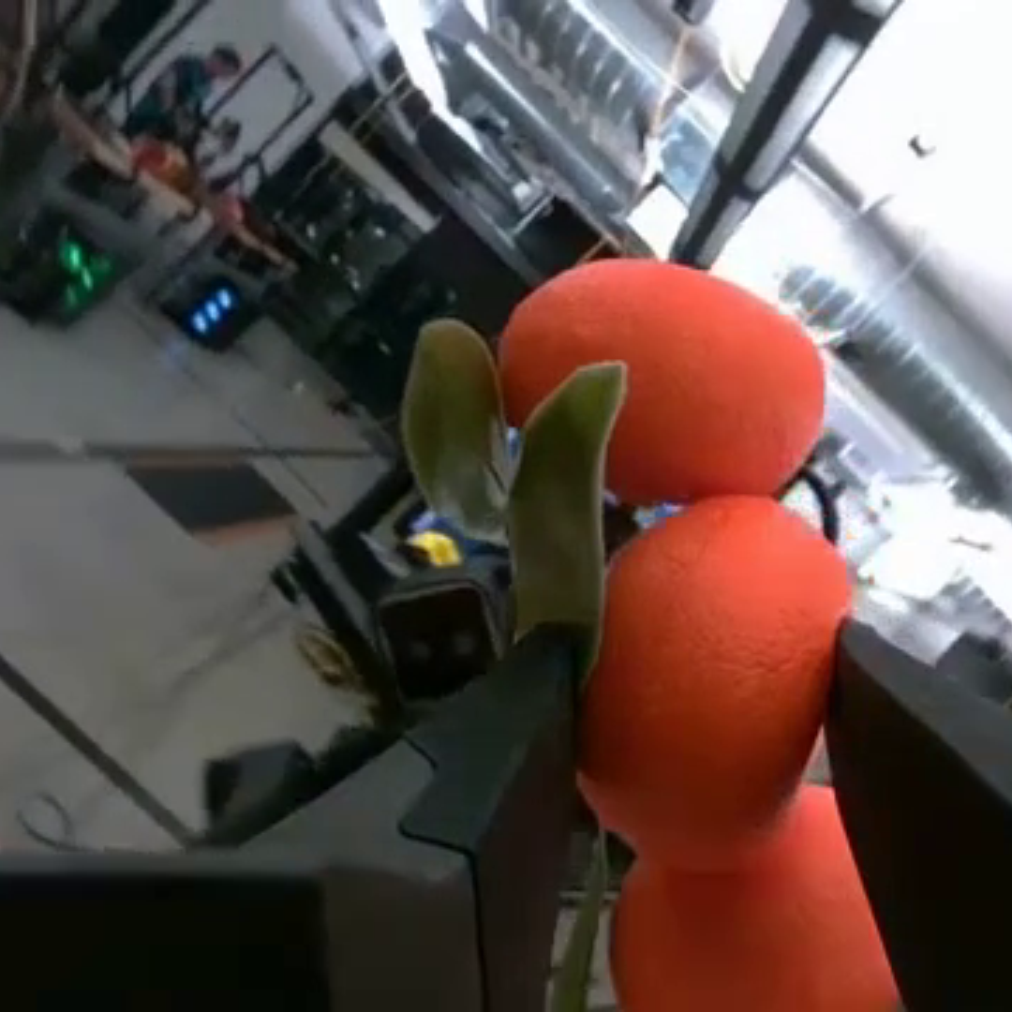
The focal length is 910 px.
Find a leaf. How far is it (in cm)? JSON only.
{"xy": [451, 420], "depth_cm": 10.8}
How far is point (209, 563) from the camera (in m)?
3.505
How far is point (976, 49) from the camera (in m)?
2.902
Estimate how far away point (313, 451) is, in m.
5.507
